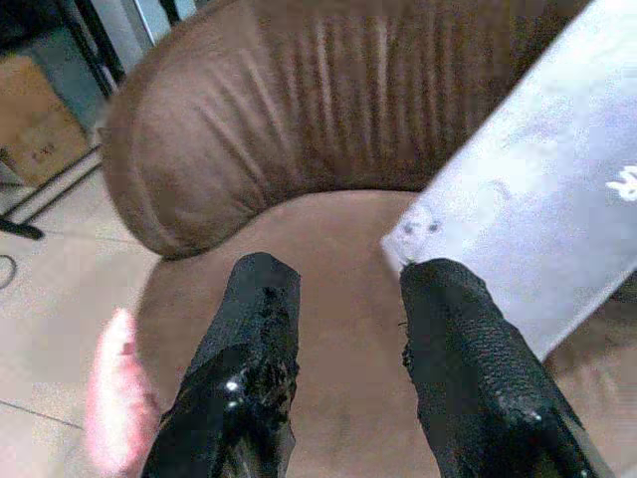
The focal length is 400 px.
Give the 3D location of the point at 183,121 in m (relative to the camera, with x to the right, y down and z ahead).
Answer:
(-0.210, -0.177, 0.631)

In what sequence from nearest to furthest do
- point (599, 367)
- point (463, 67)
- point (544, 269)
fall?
point (544, 269) < point (599, 367) < point (463, 67)

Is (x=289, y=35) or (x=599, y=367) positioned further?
(x=289, y=35)

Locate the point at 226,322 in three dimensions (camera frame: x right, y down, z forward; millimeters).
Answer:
(-16, 15, 72)

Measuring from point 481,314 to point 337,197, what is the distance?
695 mm

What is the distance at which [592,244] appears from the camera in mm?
350

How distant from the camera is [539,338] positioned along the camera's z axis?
38.5 cm

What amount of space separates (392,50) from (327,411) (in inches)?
21.21

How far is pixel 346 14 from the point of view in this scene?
0.646 meters

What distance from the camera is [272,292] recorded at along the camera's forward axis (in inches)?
3.20

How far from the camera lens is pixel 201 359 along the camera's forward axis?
0.215ft

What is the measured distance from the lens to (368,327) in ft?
1.714

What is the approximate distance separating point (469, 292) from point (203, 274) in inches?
24.43

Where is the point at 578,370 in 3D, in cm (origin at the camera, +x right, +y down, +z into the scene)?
(30.1, 15.6, 46.3)

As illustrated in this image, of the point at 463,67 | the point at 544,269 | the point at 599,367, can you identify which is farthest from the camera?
the point at 463,67

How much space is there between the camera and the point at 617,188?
0.336 m

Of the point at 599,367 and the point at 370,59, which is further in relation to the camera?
the point at 370,59

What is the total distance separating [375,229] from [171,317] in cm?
34.7

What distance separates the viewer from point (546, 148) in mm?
379

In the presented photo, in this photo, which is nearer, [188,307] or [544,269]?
[544,269]

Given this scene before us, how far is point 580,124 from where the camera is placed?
36.2cm

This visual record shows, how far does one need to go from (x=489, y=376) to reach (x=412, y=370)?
33 millimetres

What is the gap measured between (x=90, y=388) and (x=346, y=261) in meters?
0.444
